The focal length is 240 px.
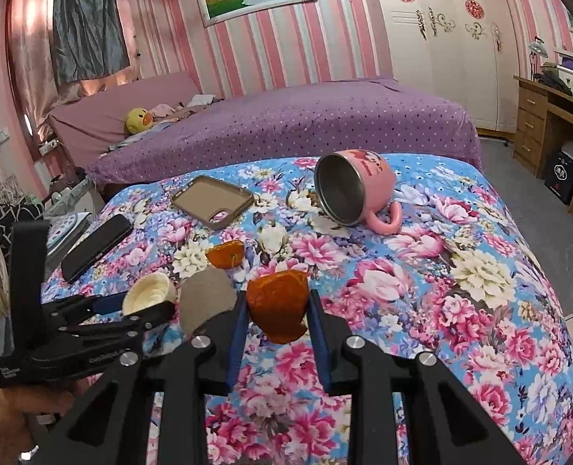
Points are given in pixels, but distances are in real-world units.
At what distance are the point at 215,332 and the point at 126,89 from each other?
2.377 m

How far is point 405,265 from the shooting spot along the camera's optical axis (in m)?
0.198

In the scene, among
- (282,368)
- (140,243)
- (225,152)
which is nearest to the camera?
(282,368)

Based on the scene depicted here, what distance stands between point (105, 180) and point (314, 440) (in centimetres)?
151.4

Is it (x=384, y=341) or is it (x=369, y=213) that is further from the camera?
(x=369, y=213)

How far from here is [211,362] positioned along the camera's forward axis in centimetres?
6.8

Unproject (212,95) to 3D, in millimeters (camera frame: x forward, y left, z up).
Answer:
(2461, 860, 1634)

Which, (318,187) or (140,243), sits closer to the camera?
(318,187)

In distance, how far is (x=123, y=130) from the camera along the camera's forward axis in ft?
4.962

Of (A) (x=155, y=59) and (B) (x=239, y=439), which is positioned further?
(A) (x=155, y=59)

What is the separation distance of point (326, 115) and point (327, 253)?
763 mm

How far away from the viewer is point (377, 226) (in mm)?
231

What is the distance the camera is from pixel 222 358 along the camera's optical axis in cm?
7.0

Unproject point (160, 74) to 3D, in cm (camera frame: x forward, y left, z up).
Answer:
(201.8, 138.1, 176.9)

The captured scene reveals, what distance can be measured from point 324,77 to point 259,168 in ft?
8.419

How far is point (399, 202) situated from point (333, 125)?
2.160 feet

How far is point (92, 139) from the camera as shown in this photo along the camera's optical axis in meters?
1.231

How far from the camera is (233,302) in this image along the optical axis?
0.593 feet

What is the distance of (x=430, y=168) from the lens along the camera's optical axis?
30.1cm

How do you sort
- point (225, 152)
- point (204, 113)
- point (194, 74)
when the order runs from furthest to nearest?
point (194, 74)
point (204, 113)
point (225, 152)

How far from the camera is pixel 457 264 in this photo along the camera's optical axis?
17.8 cm

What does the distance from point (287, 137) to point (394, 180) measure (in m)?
0.708

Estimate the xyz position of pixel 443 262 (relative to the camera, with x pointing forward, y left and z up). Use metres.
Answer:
(0.186, -0.142, -0.027)
